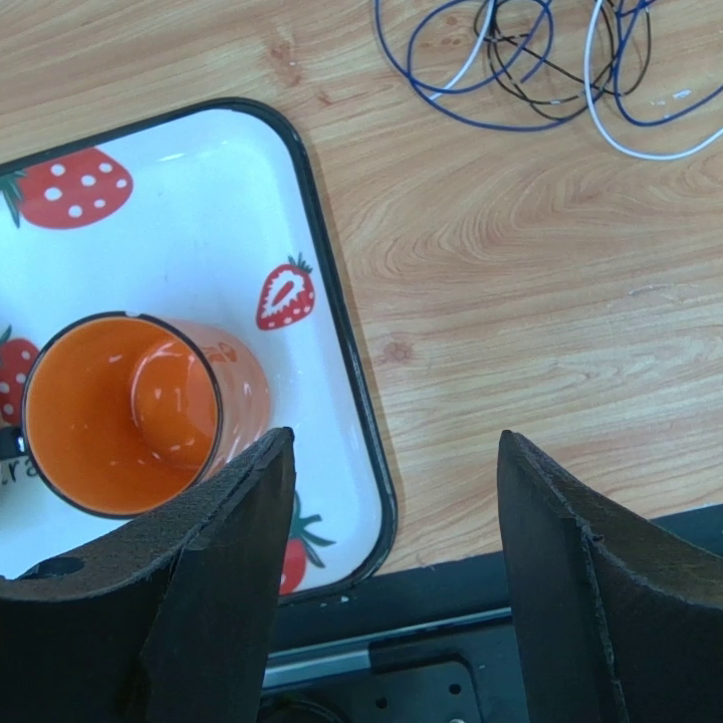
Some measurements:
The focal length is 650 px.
Along the horizontal axis, is the orange cup at (146, 393) left of the end effector?
Answer: Yes
Is the strawberry-print tray at (155, 219) within 100 mm of the gripper's fingertips in a straight line?
Answer: No
To bring the strawberry-print tray at (155, 219) over to the orange cup at (146, 393), does the robot need to move it down or up in the image?
Answer: down
